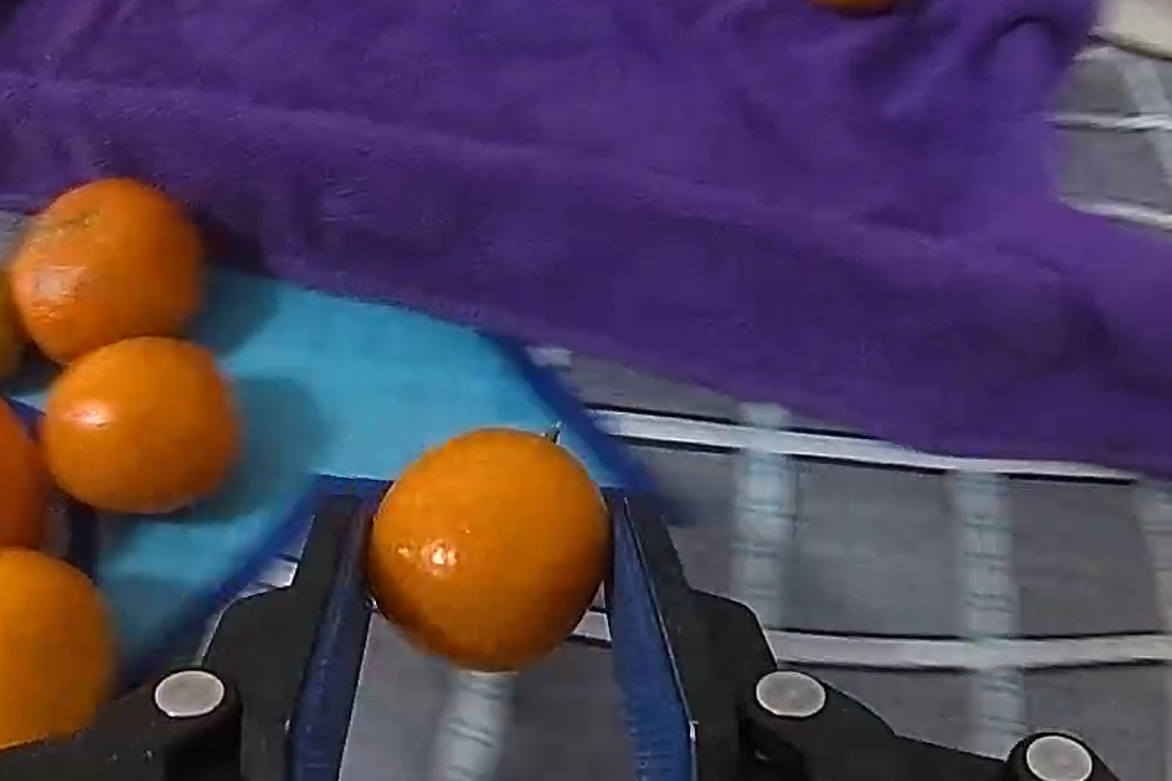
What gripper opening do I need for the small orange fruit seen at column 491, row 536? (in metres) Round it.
0.03 m
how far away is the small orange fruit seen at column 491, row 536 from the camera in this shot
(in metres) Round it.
0.10 m
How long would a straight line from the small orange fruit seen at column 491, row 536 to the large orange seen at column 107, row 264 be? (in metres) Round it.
0.10 m
